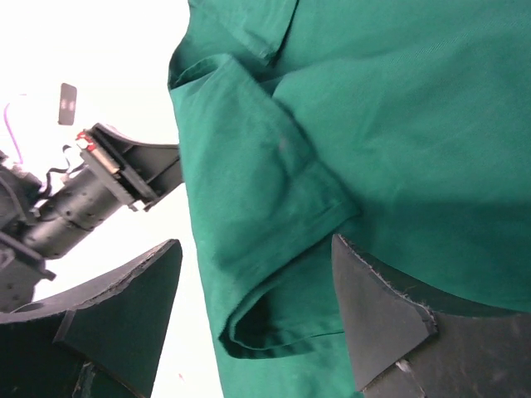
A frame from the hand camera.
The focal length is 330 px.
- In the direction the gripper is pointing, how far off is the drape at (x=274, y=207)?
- Looks like 2.1 centimeters.
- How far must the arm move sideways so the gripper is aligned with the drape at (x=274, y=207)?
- Just about 0.7 centimeters right.
